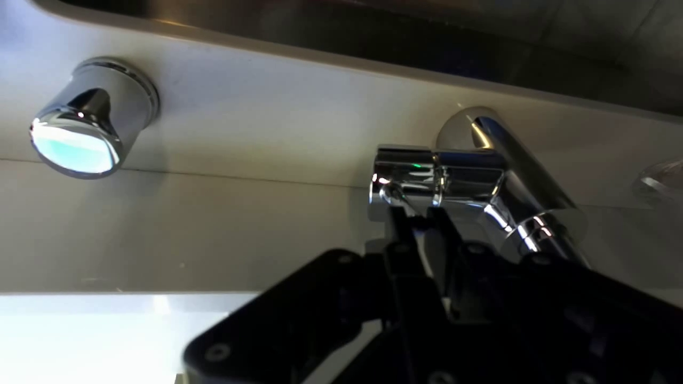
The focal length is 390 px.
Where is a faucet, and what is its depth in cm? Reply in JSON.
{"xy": [480, 177], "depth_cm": 23.4}
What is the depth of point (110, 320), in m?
0.215
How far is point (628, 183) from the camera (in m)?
0.379
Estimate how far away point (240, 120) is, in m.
0.260
